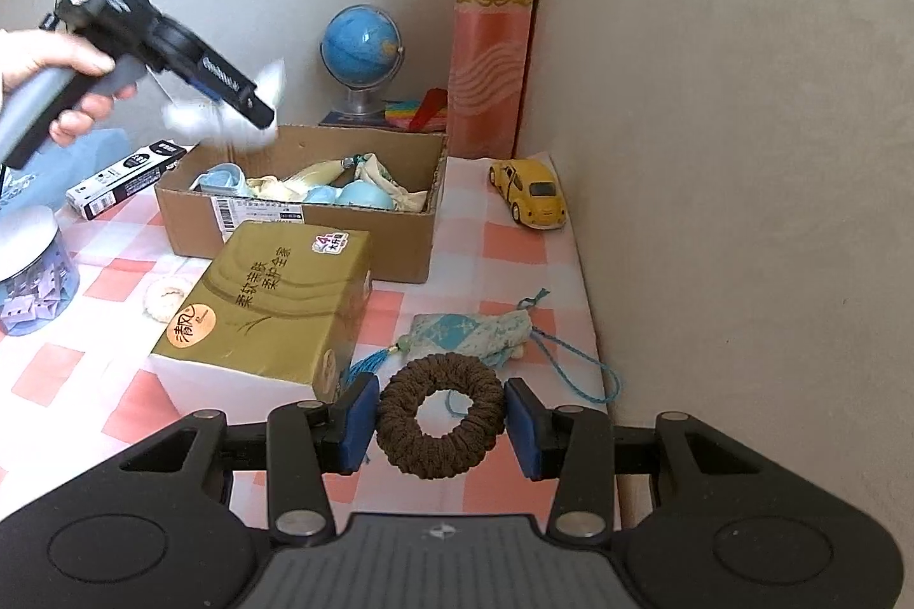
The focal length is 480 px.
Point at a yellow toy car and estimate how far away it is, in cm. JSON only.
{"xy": [532, 193], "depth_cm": 42.6}
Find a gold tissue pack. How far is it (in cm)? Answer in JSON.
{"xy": [272, 304], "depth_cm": 24.4}
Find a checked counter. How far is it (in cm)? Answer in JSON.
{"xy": [46, 382], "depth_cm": 24.5}
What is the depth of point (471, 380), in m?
0.13
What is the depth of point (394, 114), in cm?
115.6
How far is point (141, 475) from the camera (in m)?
0.06
